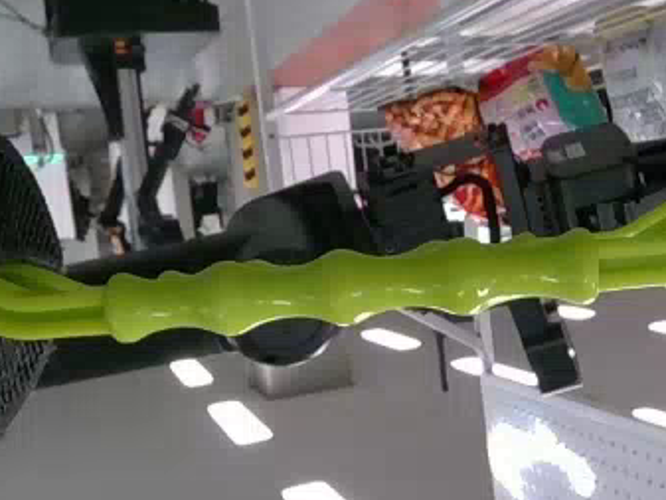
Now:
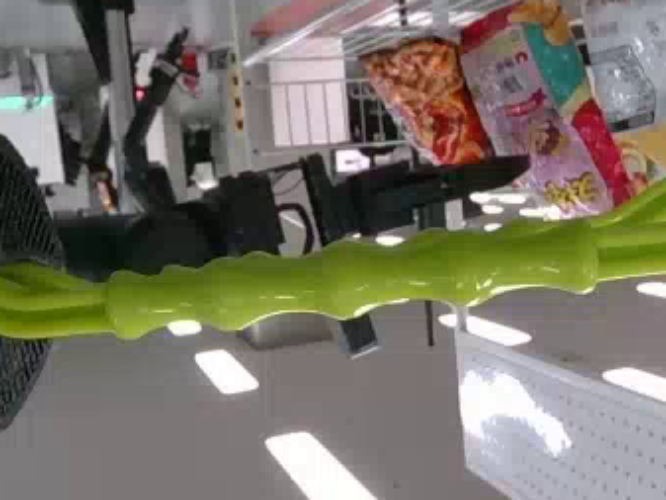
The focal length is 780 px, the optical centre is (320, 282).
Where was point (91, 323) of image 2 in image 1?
moved
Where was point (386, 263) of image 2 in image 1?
moved
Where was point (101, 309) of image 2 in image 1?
moved
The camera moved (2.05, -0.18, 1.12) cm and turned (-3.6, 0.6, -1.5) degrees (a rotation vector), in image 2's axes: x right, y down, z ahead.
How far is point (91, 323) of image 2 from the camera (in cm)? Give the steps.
Match in image 1: it moved, so can't triangulate
Depth by eye ≈ 15.0 cm
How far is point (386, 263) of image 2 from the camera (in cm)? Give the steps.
Match in image 1: it moved, so can't triangulate
Depth by eye ≈ 14.2 cm
